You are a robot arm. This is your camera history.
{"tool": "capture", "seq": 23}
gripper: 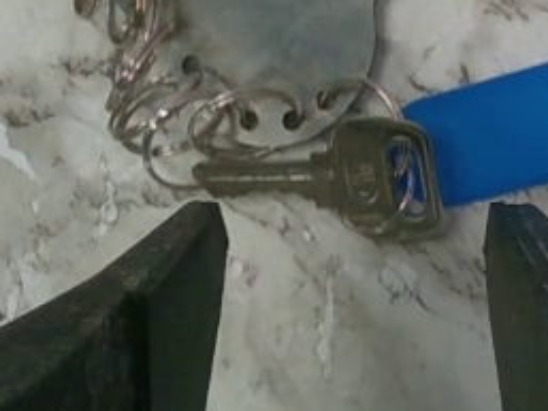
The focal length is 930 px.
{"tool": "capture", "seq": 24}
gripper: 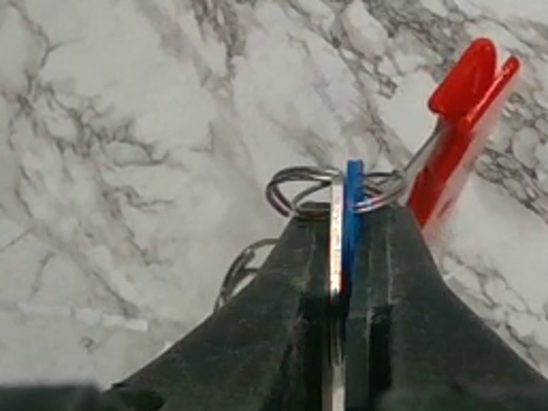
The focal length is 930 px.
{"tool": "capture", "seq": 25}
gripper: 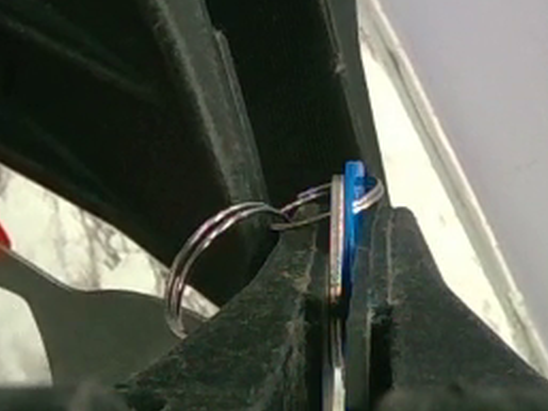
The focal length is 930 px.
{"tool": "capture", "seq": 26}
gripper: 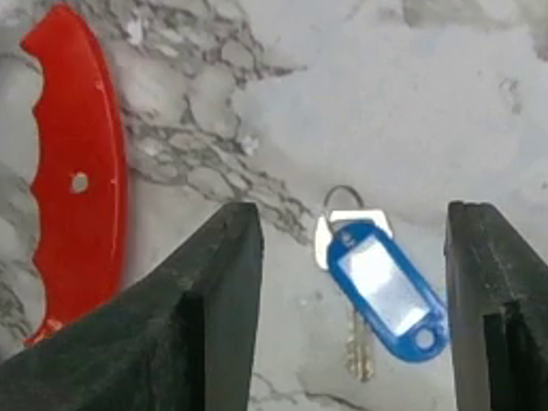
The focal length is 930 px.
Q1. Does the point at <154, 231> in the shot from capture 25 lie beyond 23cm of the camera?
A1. No.

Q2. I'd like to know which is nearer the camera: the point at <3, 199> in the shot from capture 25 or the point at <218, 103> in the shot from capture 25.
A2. The point at <218, 103> in the shot from capture 25.

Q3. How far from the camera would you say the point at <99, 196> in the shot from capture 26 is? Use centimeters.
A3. 30.4cm.

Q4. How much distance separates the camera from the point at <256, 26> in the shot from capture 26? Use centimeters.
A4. 31.2cm.

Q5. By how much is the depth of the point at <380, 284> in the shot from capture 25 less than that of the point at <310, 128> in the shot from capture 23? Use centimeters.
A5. 7.9cm.

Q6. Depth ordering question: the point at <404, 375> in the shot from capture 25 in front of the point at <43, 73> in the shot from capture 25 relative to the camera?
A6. Yes.

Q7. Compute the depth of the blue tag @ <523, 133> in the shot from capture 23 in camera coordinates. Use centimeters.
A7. 16.5cm.

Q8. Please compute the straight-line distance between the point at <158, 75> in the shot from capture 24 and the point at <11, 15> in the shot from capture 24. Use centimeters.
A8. 9.2cm.

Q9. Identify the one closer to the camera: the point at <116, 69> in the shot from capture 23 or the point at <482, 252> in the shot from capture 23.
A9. The point at <482, 252> in the shot from capture 23.

